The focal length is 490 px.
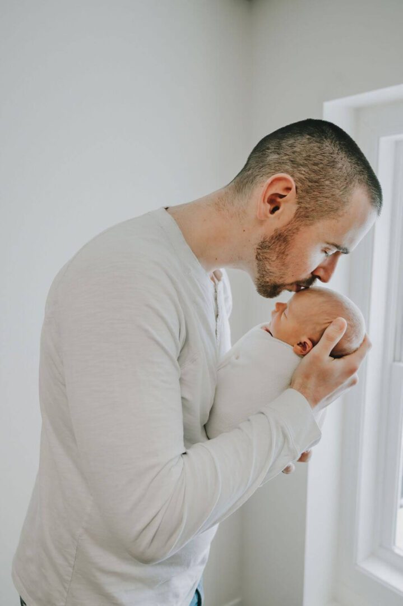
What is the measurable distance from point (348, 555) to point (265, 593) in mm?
429

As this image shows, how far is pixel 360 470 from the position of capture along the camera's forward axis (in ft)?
6.15

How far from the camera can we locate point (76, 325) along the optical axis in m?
0.72

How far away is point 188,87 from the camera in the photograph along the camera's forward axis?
1.79 metres

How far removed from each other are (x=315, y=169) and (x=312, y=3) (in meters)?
1.11

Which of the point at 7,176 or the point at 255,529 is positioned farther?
the point at 255,529

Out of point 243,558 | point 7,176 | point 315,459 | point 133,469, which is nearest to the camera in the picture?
point 133,469

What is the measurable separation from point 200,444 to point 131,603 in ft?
1.22

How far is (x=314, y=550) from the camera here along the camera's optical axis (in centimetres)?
192

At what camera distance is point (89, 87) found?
1.52m

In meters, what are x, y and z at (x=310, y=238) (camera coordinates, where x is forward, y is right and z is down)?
(0.95, 0.21, -0.12)

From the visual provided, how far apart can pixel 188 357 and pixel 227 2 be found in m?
1.59

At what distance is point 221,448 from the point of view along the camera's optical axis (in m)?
0.78

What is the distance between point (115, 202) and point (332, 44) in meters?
0.89

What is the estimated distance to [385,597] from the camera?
6.01 feet

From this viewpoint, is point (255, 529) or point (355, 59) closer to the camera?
point (355, 59)

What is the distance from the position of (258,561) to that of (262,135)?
1799mm

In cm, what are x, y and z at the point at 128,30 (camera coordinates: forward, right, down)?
(159, -23, -88)

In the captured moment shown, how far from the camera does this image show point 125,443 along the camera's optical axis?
2.23 ft

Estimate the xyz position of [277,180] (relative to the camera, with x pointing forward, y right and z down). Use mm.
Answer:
(898, 139, -222)

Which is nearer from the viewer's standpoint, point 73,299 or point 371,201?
point 73,299

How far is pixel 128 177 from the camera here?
1660mm

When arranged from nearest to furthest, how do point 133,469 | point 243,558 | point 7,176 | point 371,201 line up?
point 133,469 < point 371,201 < point 7,176 < point 243,558
